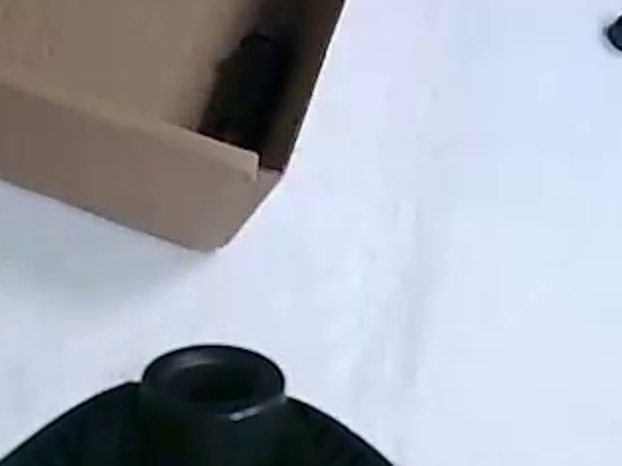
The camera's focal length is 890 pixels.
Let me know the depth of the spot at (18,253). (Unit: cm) Around 28.8 cm
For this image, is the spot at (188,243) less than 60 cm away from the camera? Yes
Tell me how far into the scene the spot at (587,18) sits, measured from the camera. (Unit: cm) Around 41.0 cm
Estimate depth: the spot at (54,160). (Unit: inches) Around 10.8 in
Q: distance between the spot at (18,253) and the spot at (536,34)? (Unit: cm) Around 23.9 cm
